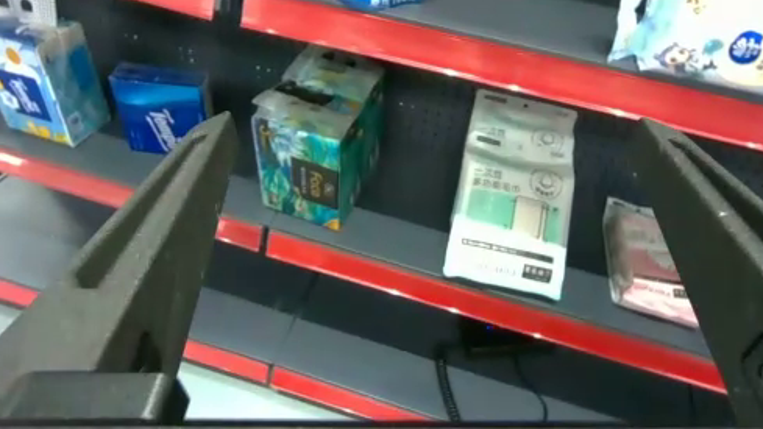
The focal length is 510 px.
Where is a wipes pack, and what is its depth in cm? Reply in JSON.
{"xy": [509, 234], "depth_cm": 76.6}
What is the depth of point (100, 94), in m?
1.00
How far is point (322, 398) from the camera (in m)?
1.03
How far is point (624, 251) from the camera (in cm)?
80.0
